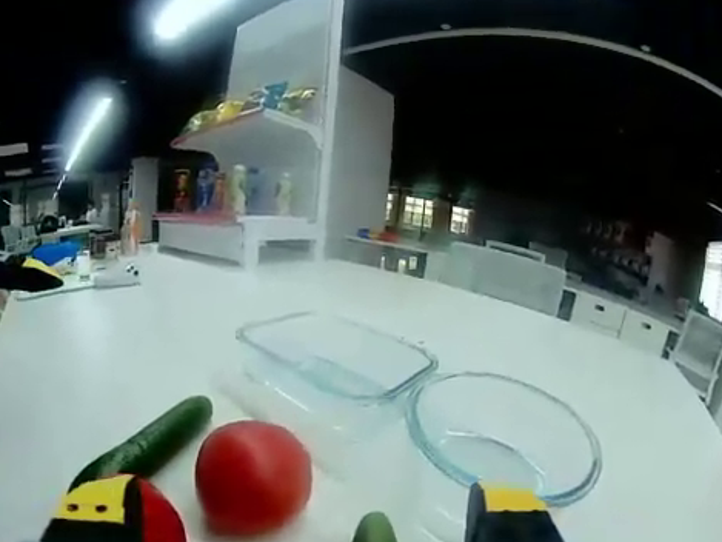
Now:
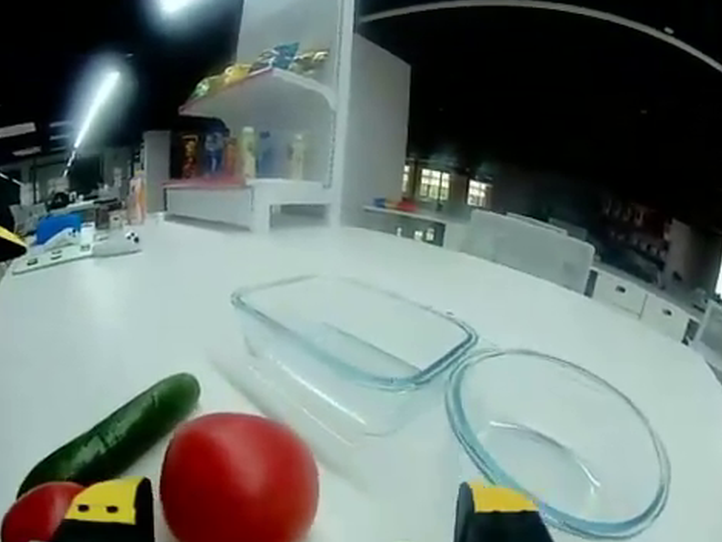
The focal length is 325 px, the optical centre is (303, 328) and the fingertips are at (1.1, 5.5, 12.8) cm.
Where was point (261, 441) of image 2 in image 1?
[271, 440]
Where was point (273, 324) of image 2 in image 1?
[268, 354]
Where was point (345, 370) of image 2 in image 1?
[327, 390]
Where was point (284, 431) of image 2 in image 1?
[286, 434]
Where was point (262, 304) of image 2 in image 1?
[259, 338]
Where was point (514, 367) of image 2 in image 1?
[468, 386]
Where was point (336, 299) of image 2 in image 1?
[320, 333]
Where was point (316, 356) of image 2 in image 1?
[303, 380]
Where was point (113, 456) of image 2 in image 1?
[149, 459]
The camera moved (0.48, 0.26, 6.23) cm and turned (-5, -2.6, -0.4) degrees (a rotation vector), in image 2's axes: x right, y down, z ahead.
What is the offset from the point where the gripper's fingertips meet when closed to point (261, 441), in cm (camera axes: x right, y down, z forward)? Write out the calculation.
Same point in image 1: (271, 440)
Lens distortion: small
Without the rotation = (271, 440) rotated by (5, 2.6, 0.4) degrees = (286, 409)
Disparity in y = 409 − 441 = -32 px
Pixels from centre = 409 − 328 = 81 px
Depth = (focal length × move down − pixels from centre × move ahead) ÷ disparity = (325 × 0.26 − 81 × 6.23) ÷ (-32) = (84.5 − 504.63) ÷ (-32) = -420.13 ÷ (-32) = 13.1 cm
Right of the camera ≈ -1.8 cm
Down from the camera ≈ 4.8 cm
Offset = (right, down, depth) − fingertips = (-1.8, 4.8, 13.1) − (1.1, 5.5, 12.8) = (-2.9, -0.7, 0.3) cm
Between the fingers? maybe
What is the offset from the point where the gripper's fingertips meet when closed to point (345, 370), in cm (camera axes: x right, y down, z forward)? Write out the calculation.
Same point in image 1: (327, 390)
Lens distortion: small
Without the rotation = (327, 390) rotated by (5, 2.6, 0.4) degrees = (341, 361)
Disparity in y = 361 − 370 = -9 px, too small to triangulate
Depth by eye ≈ 18.4 cm
Right of the camera = (x − centre x) × depth ÷ focal length = (345 − 303) × 18.4 ÷ 325 = 2.4 cm
Down from the camera = (y − centre y) × depth ÷ focal length = (370 − 328) × 18.4 ÷ 325 = 2.4 cm
Offset = (right, down, depth) − fingertips = (2.4, 2.4, 18.4) − (1.1, 5.5, 12.8) = (1.3, -3.1, 5.6) cm
Between the fingers? no
